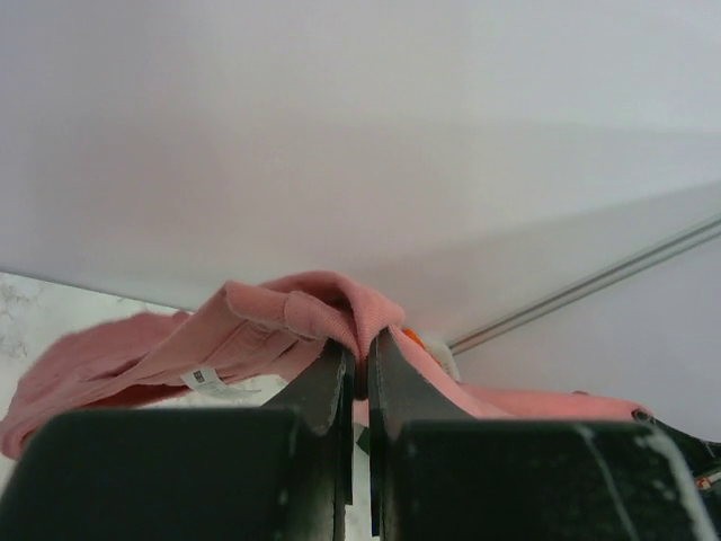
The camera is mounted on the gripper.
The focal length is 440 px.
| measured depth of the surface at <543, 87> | 45 cm |
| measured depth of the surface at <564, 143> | 53 cm |
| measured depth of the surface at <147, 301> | 67 cm |
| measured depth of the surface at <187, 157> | 45 cm |
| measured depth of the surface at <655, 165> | 60 cm |
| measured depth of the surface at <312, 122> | 44 cm |
